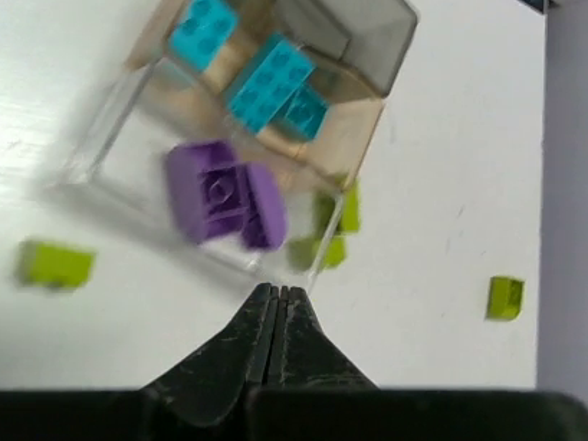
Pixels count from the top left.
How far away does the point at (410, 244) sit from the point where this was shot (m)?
0.533 metres

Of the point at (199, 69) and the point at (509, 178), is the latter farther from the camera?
yep

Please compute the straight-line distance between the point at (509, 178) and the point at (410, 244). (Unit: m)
0.190 metres

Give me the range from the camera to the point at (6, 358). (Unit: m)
0.315 metres

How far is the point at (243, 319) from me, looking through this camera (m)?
0.116 metres

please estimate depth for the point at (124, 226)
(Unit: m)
0.359 metres

